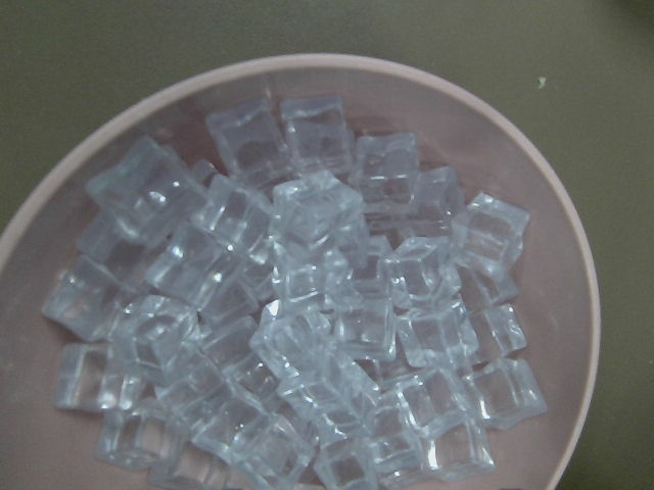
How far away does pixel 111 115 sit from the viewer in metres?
0.200

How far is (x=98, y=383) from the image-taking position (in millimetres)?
167

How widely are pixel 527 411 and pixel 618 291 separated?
160 millimetres

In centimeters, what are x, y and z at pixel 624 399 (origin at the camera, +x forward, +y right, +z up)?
(32.0, 20.2, -10.6)

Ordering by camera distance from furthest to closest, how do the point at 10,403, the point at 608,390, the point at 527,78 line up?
the point at 608,390 > the point at 527,78 > the point at 10,403

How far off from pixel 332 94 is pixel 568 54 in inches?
7.06

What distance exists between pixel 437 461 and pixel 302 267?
10.1 centimetres

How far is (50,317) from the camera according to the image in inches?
5.98

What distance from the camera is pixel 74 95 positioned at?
0.640 feet

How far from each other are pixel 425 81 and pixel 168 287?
0.351 feet

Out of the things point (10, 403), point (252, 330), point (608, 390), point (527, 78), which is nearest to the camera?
point (10, 403)

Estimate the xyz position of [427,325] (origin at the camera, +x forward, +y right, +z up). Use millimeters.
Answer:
(184, 39, -32)

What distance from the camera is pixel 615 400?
1.042 feet

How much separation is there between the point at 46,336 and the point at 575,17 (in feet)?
0.957

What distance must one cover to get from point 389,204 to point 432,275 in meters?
0.033

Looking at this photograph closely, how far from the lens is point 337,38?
0.726 ft

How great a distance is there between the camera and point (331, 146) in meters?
0.161

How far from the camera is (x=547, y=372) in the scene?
7.28 inches

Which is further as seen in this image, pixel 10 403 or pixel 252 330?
pixel 252 330

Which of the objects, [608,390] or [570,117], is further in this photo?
[608,390]

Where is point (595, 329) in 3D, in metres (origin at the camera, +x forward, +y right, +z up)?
(0.172, 0.097, -0.031)

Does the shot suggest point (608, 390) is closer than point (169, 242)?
No

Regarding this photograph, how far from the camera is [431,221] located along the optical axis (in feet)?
0.588
